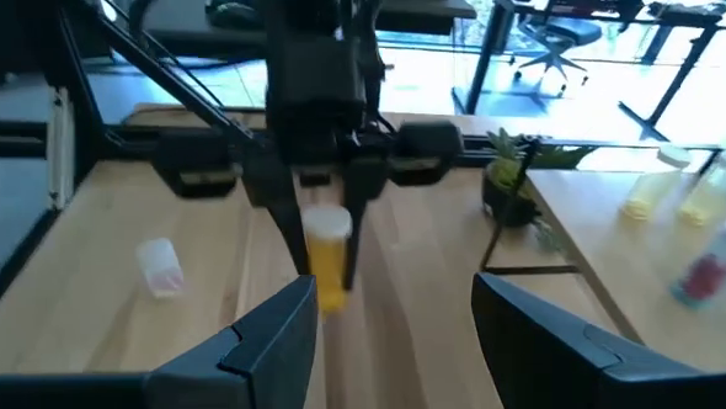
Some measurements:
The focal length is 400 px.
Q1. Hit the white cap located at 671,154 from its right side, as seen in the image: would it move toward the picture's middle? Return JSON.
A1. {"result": "yes"}

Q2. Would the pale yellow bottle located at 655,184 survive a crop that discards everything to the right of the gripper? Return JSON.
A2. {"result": "no"}

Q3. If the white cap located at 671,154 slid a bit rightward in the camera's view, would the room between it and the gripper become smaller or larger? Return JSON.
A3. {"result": "larger"}

